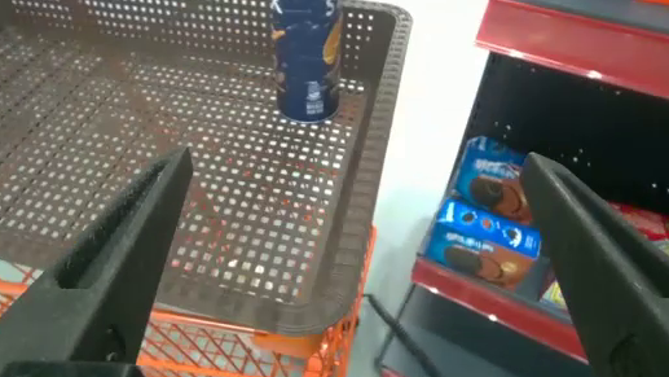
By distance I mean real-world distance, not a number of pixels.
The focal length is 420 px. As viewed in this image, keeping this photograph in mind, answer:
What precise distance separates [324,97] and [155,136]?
16.9 centimetres

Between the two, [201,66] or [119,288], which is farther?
[201,66]

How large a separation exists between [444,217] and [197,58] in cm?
38.7

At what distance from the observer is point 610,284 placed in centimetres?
8.9

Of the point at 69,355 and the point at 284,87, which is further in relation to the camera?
the point at 284,87

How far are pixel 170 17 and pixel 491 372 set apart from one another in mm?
963

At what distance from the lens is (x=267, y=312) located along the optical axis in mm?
230

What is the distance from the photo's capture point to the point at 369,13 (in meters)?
0.44

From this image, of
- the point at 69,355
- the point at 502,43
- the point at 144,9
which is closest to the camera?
the point at 69,355

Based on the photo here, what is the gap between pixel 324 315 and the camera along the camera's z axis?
9.01 inches

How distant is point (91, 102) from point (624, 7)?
49.6cm

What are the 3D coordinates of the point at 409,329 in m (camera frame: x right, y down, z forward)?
(0.183, 0.345, 1.035)

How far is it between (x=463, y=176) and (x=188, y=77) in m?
0.45

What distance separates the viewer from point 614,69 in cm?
32.7

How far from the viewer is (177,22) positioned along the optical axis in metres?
0.48

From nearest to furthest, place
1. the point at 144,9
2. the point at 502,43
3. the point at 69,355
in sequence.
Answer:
the point at 69,355 → the point at 502,43 → the point at 144,9

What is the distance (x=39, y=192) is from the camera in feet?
1.19

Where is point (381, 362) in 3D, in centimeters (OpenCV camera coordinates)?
(10.9, 40.8, 99.3)

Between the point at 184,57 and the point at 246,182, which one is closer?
the point at 246,182

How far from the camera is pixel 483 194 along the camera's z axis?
674mm

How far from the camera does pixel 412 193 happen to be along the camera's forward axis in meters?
1.40

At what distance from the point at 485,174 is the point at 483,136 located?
0.253 feet

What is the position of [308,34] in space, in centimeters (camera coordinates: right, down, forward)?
(-2.1, -12.6, 34.4)
